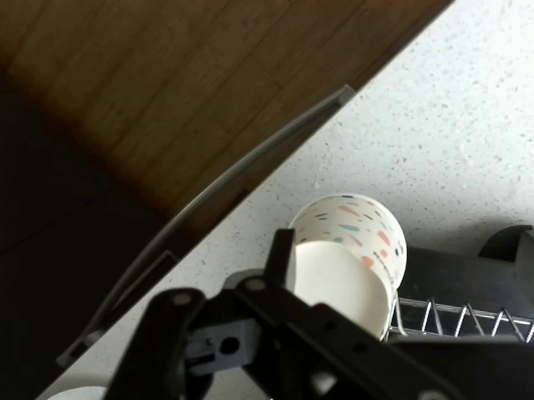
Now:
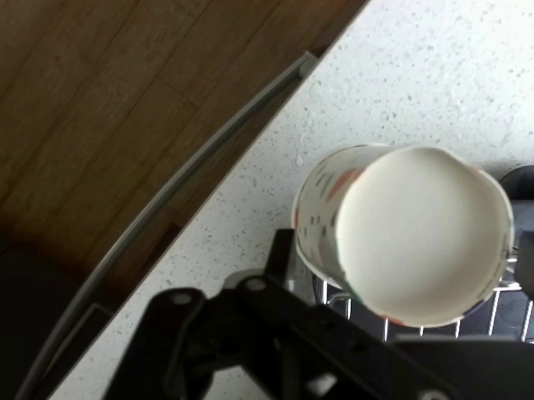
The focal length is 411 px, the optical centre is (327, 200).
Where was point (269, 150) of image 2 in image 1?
[292, 173]
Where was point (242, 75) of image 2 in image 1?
[327, 61]
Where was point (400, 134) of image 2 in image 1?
[408, 177]
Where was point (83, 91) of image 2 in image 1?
[187, 60]
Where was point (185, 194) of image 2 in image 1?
[260, 165]
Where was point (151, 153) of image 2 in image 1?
[236, 123]
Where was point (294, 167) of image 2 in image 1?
[312, 190]
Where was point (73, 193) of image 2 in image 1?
[169, 149]
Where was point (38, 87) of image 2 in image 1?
[152, 53]
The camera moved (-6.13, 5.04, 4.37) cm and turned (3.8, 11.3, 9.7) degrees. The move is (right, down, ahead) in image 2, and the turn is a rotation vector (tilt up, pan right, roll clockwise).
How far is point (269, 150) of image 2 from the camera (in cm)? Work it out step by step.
Match in image 1: (292, 173)
Lens distortion: small
Corrected for the turn = (292, 173) rotated by (-3.8, -11.3, -9.7) degrees = (206, 213)
Parallax in x = 206 − 269 = -63 px
Pixels from centre = 206 − 327 = -121 px
Depth = (focal length × move right − pixels from centre × move ahead) ÷ parallax = (411 × (-6.13) − (-121) × 4.37) ÷ (-63) = (-2519.43 − (-528.77)) ÷ (-63) = -1990.66 ÷ (-63) = 31.6 cm
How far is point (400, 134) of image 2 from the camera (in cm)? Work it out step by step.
Match in image 1: (408, 177)
Lens distortion: small
Corrected for the turn = (408, 177) rotated by (-3.8, -11.3, -9.7) degrees = (324, 198)
Parallax in x = 324 − 400 = -76 px
Pixels from centre = 324 − 327 = -3 px
Depth = (focal length × move right − pixels from centre × move ahead) ÷ parallax = (411 × (-6.13) − (-3) × 4.37) ÷ (-76) = (-2519.43 − (-13.11)) ÷ (-76) = -2506.32 ÷ (-76) = 33.0 cm
